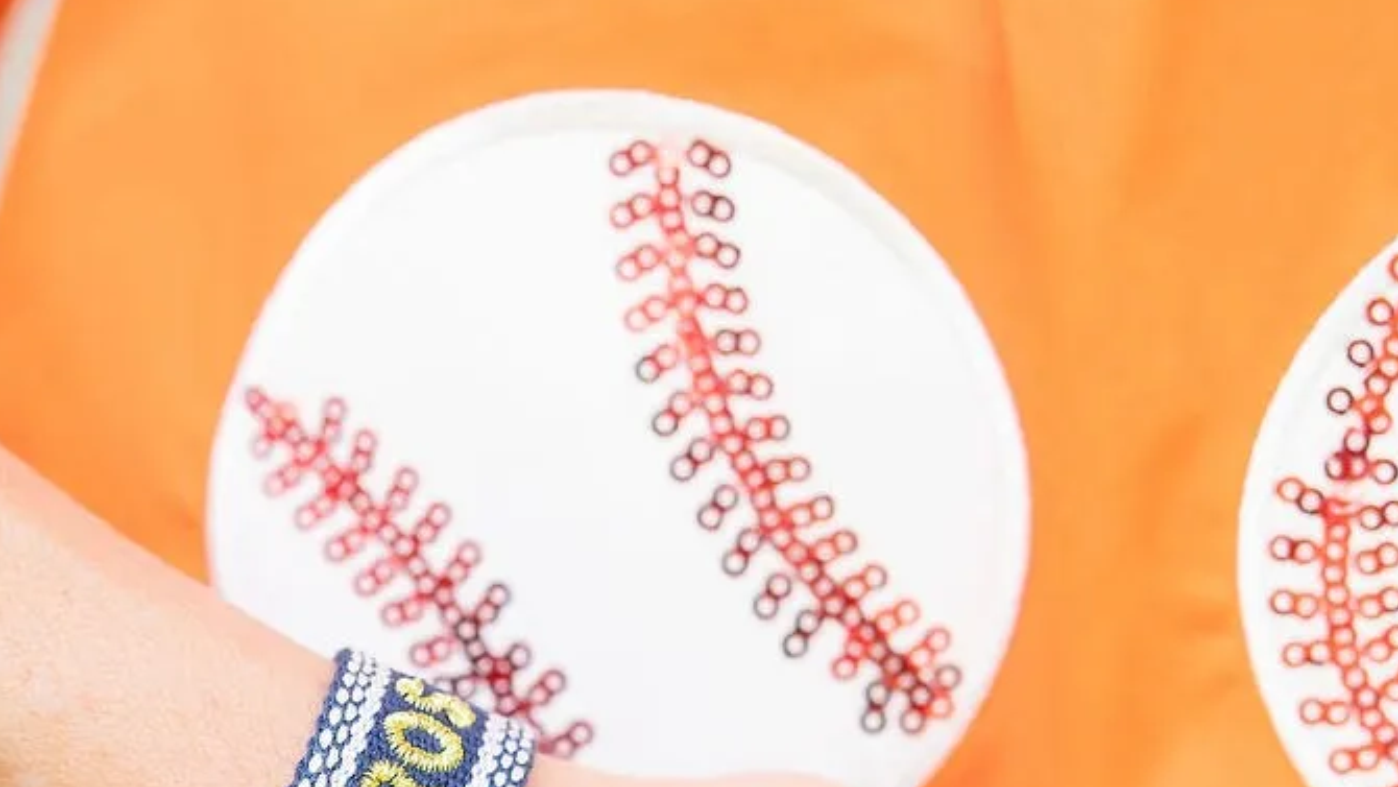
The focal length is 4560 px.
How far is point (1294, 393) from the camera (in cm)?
41.8
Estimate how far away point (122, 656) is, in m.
0.401
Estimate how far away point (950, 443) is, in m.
0.423
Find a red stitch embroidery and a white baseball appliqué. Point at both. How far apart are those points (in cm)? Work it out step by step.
Red stitch embroidery: at (760, 441), depth ≈ 42.5 cm
White baseball appliqué: at (637, 445), depth ≈ 42.5 cm
Difference across the image ≈ 1.1 cm
Depth difference = 42.5 - 42.5 = 0.0 cm
Straight-line distance = √(difference across the image² + depth difference²) = √(1.1² + 0.0²) = 1.1 cm
